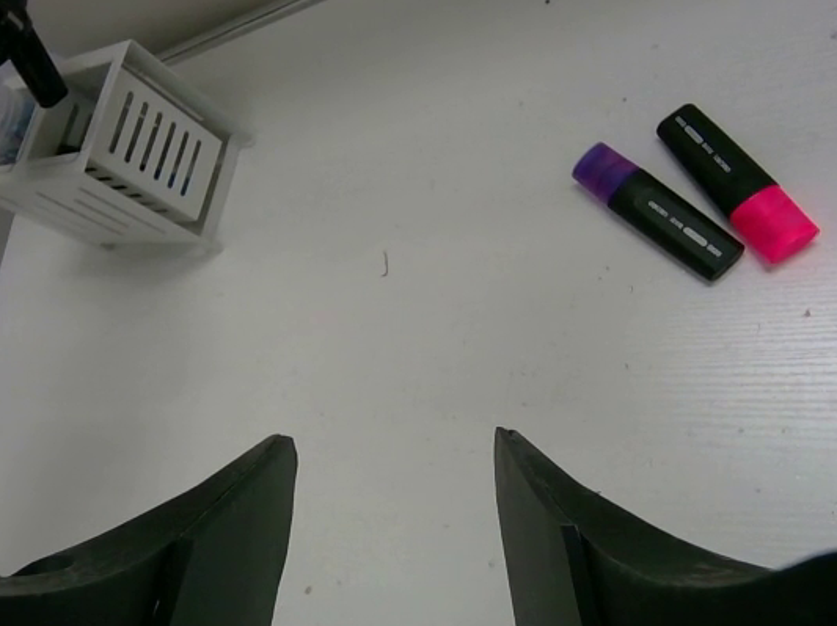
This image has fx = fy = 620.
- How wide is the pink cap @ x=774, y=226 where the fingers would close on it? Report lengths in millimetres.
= 34
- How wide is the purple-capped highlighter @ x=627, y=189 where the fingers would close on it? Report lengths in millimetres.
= 27
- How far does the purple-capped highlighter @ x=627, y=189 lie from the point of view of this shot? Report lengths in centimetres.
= 34.0
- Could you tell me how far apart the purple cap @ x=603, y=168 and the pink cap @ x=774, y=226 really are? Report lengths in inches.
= 3.8
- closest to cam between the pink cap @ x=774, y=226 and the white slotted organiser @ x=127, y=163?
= pink cap
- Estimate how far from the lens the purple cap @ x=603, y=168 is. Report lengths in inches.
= 13.8
